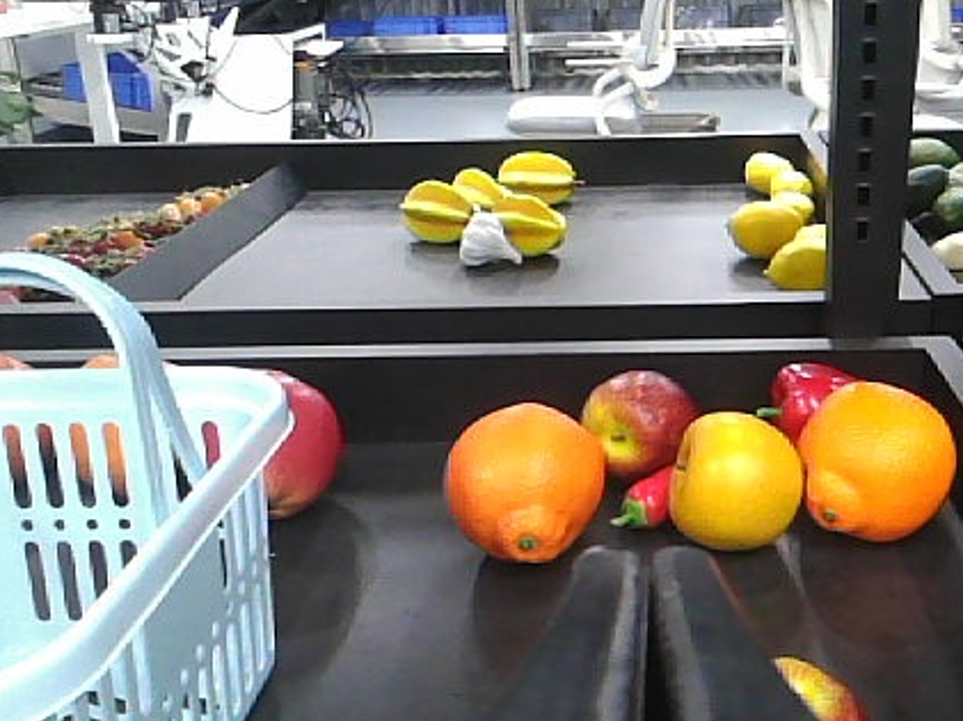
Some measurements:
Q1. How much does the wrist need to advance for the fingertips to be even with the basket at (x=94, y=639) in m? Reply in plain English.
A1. The approach depth from the fingertips to the basket at (x=94, y=639) is about 0.201 m.

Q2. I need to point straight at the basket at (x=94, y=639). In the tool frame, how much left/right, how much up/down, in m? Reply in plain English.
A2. The alignment correction needed for the basket at (x=94, y=639) in the gripper frame is 0.168 m to the left and 0.139 m down.

